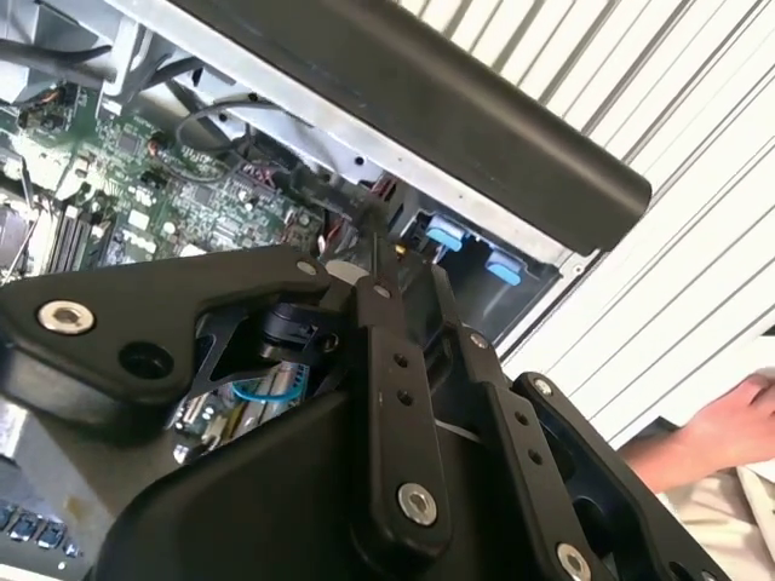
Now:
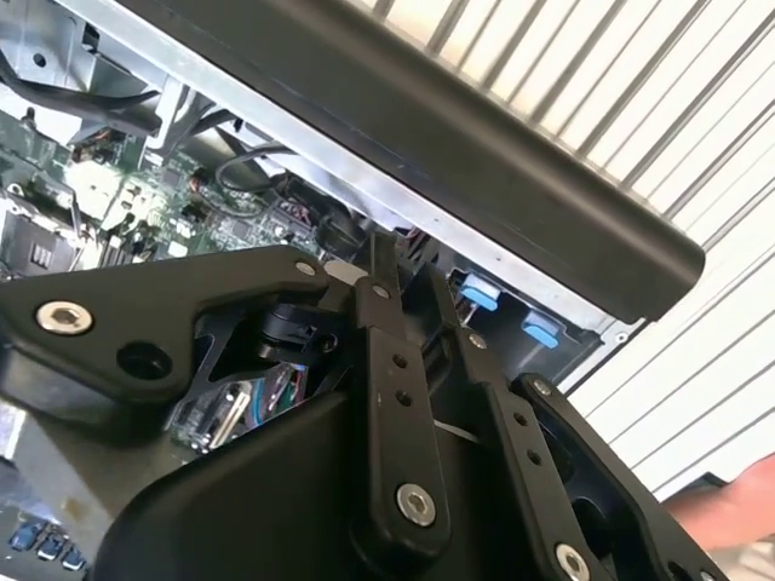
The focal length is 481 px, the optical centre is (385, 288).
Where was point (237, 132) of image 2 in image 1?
[196, 86]
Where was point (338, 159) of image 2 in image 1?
[302, 100]
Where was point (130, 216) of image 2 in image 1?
[85, 185]
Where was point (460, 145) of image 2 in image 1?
[421, 83]
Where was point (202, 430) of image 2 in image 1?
hidden
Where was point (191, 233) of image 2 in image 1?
[152, 200]
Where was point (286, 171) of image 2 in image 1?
[247, 130]
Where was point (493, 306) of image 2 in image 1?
[458, 246]
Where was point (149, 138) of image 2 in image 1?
[106, 84]
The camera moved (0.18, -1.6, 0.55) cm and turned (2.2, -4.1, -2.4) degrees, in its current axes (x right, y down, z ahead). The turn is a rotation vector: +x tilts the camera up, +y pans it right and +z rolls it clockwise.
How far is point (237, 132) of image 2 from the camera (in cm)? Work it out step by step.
Same point in image 1: (196, 86)
Lens distortion: small
Corrected for the turn = (196, 86) rotated by (-2.2, 4.1, 2.4) degrees = (245, 105)
Shift in y = 105 − 132 = -27 px
Pixels from centre = 105 − 288 = -183 px
Depth = (focal length × move down − pixels from centre × move ahead) / shift = (481 × (-1.6) − (-183) × 0.55) / (-27) = (-769.6 − (-100.65)) / (-27) = -668.95 / (-27) = 24.8 cm
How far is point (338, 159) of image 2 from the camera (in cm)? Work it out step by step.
Same point in image 1: (302, 100)
Lens distortion: small
Corrected for the turn = (302, 100) rotated by (-2.2, 4.1, 2.4) degrees = (345, 120)
Shift in y = 120 − 159 = -39 px
Pixels from centre = 120 − 288 = -168 px
Depth = (focal length × move down − pixels from centre × move ahead) / shift = (481 × (-1.6) − (-168) × 0.55) / (-39) = (-769.6 − (-92.4)) / (-39) = -677.2 / (-39) = 17.4 cm
